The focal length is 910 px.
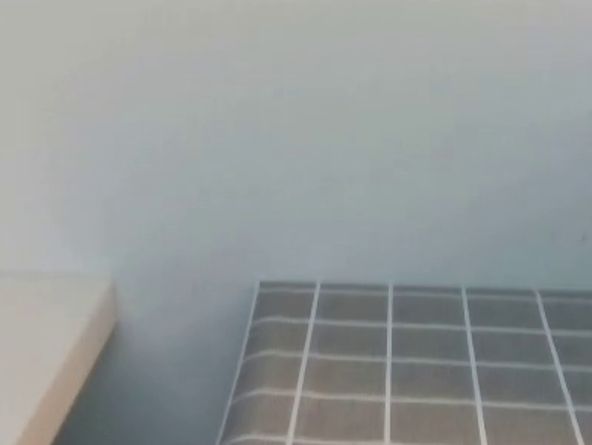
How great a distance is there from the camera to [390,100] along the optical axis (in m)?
0.629

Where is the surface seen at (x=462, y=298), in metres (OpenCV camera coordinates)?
(0.122, 0.056, 0.667)

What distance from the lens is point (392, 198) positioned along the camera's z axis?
65.9cm

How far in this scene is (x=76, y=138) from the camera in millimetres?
657

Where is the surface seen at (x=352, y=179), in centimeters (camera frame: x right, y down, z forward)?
(4.1, -3.1, 65.5)

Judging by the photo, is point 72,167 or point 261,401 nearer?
point 261,401

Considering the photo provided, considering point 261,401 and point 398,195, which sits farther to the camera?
point 398,195

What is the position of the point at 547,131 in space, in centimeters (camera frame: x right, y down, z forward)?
(17.5, -6.4, 63.0)

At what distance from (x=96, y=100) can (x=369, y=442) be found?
30.5 centimetres

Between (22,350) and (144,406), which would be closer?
(22,350)

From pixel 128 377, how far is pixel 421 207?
0.876 ft

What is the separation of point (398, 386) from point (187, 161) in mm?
223

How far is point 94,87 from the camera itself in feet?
2.103

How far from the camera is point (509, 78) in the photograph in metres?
0.616

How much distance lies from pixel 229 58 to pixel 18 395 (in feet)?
0.830

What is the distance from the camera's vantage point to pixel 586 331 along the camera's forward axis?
0.620m

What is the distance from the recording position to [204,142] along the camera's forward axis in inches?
25.63

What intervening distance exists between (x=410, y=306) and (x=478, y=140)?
0.129 meters

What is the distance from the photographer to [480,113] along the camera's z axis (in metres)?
0.628

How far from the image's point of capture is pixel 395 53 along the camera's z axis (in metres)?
0.615

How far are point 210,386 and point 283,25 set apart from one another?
11.51 inches
